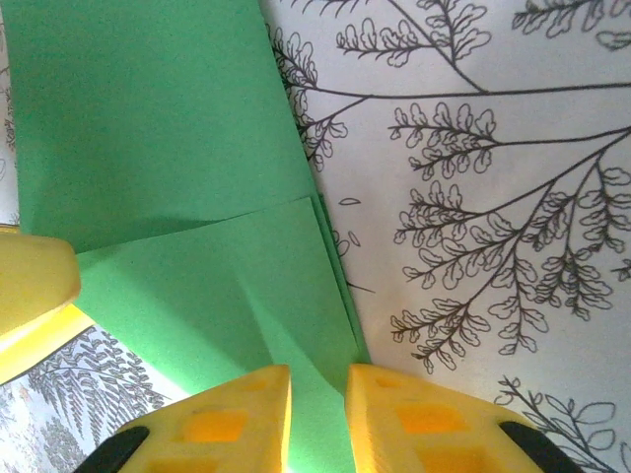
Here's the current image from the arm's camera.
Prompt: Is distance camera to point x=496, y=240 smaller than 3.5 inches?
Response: yes

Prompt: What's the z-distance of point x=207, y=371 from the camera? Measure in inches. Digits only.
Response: 4.5

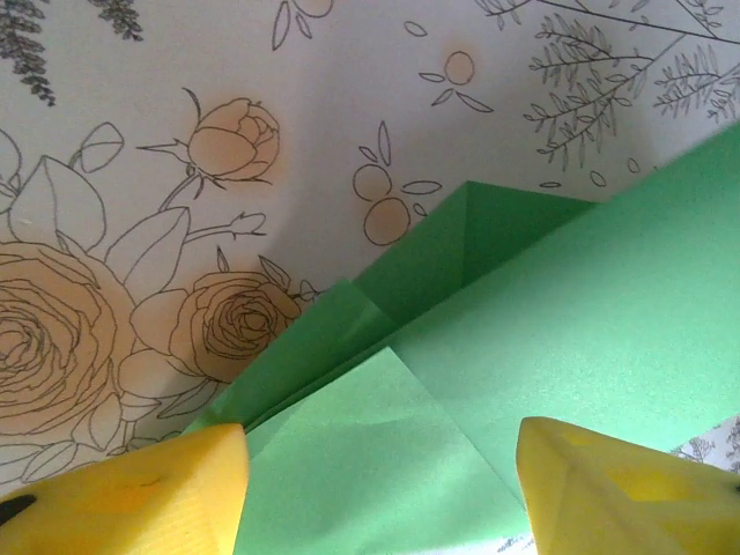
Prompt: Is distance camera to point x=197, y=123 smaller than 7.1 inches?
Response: yes

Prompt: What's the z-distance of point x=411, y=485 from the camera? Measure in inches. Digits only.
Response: 4.5

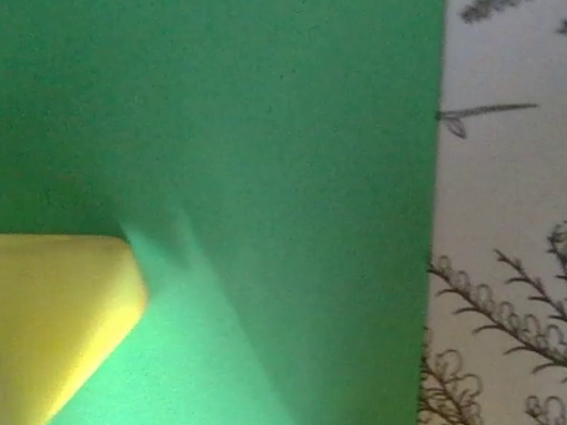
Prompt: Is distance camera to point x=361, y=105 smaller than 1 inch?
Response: no

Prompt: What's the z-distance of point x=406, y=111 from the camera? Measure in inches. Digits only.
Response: 2.7

